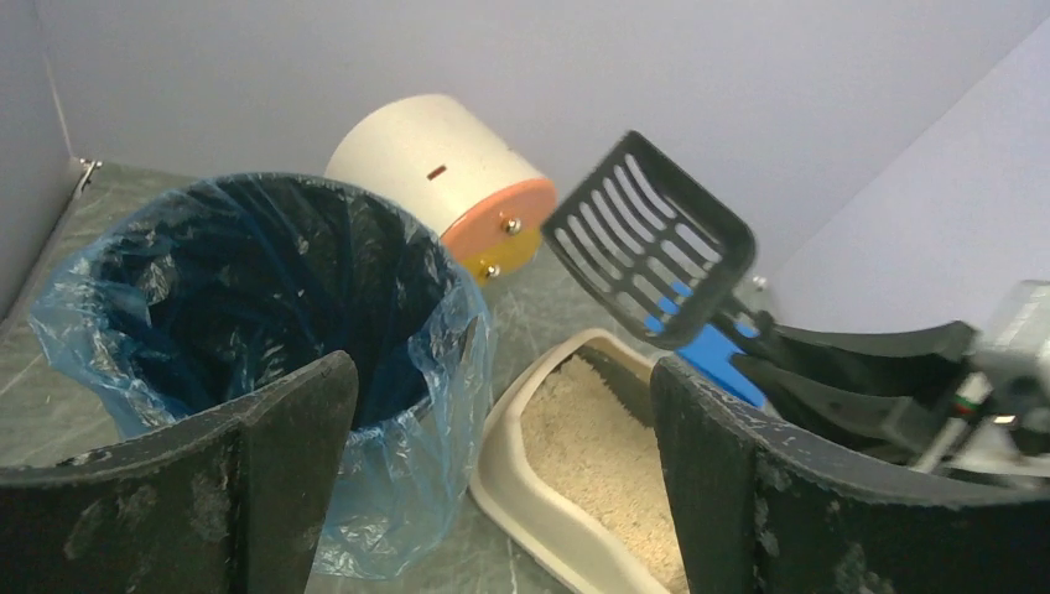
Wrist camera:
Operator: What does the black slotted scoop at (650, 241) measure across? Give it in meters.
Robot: 0.117 meters
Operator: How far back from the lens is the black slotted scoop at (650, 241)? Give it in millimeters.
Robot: 347 millimeters
